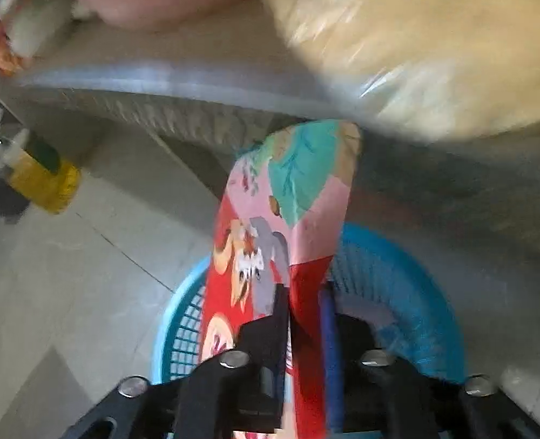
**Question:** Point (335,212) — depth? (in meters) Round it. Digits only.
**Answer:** 0.10

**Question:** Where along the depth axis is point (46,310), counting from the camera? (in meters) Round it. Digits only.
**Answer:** 0.69

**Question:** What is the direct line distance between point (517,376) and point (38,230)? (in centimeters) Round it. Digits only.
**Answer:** 120

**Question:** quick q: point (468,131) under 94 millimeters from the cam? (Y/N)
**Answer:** Y.

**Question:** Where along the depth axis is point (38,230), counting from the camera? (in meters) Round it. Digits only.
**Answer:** 0.86

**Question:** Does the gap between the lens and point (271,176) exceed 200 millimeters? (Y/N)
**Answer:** N.

